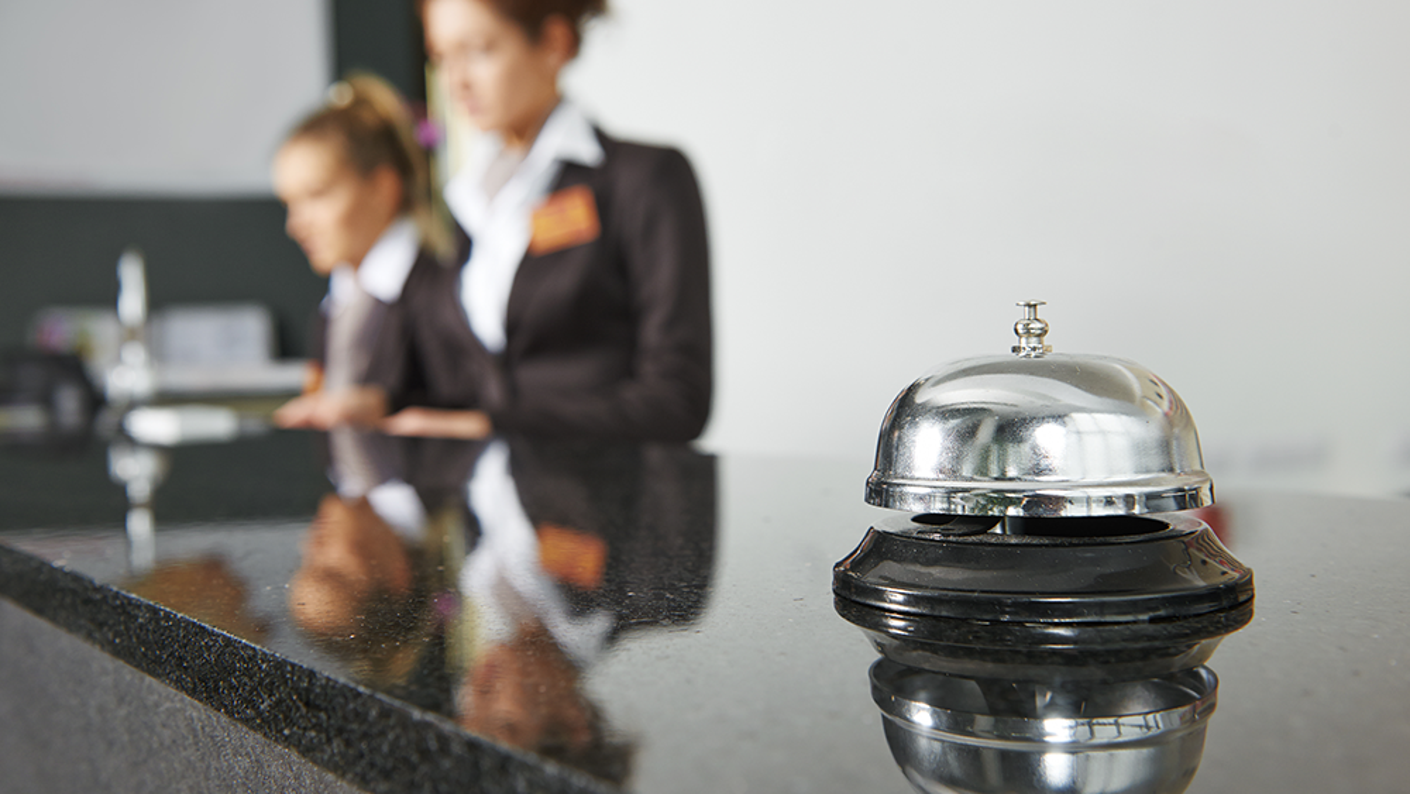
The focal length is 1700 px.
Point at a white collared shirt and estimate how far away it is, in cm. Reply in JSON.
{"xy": [511, 213], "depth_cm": 240.5}
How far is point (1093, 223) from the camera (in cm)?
276.4
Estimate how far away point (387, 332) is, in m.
2.729
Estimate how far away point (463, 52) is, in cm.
232.7
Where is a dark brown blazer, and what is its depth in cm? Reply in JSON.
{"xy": [584, 318], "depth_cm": 228.0}
